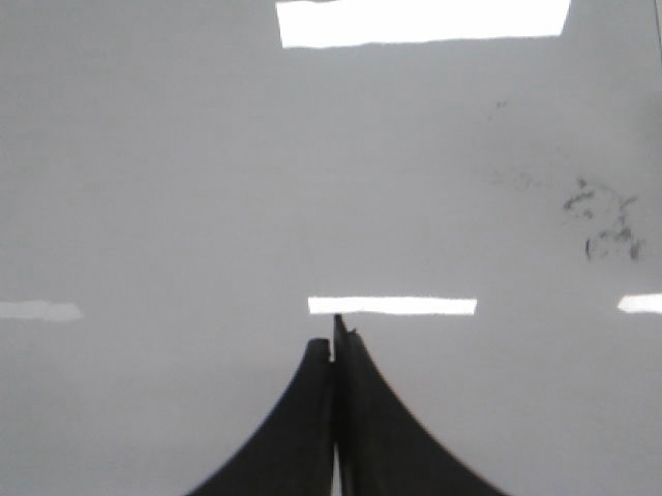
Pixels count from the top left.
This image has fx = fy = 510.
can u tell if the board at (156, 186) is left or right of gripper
Left
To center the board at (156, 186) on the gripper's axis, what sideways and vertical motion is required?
Left: 13.3 centimetres, then down: 2.9 centimetres
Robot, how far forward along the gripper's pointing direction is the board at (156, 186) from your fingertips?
27.3 centimetres
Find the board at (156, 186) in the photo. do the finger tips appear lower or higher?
Lower
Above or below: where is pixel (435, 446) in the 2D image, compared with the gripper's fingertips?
Below
